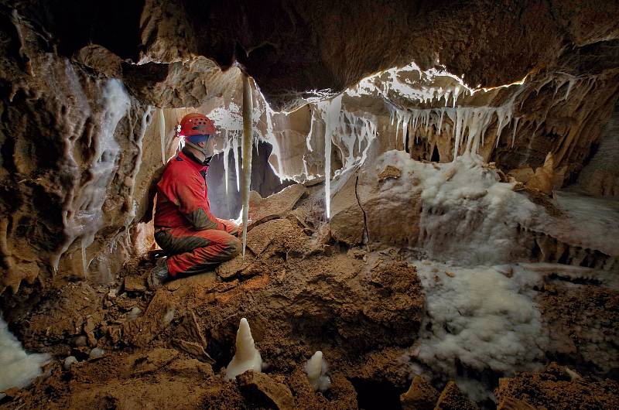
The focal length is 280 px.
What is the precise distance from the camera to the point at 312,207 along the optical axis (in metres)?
4.48

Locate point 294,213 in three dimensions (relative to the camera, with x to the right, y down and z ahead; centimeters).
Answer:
(-24, 13, 432)

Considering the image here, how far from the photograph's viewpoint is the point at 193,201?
10.5ft

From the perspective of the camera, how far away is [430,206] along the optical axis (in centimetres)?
354

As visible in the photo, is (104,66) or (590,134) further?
(590,134)

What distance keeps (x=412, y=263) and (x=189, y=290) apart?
8.48 feet

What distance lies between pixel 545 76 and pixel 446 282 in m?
2.80

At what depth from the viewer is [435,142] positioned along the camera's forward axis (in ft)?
17.9

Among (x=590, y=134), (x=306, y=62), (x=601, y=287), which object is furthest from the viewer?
(x=590, y=134)

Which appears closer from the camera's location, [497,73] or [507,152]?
[497,73]

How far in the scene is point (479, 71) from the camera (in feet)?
7.54

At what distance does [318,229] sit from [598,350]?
2.84 metres

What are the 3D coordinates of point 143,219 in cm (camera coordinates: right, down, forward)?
(-229, 20, 379)

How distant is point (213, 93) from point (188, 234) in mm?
1819

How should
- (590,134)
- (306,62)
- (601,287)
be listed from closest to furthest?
(306,62) → (601,287) → (590,134)

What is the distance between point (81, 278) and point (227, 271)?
1538 mm

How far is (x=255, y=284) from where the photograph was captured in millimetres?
3010

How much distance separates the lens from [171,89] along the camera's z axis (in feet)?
9.32

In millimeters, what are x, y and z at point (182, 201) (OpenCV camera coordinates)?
(-1491, -41, 3225)

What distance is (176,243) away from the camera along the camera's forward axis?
325 cm

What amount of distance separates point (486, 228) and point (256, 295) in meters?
2.77

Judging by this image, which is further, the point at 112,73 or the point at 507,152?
the point at 507,152

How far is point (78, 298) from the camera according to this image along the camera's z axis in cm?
287
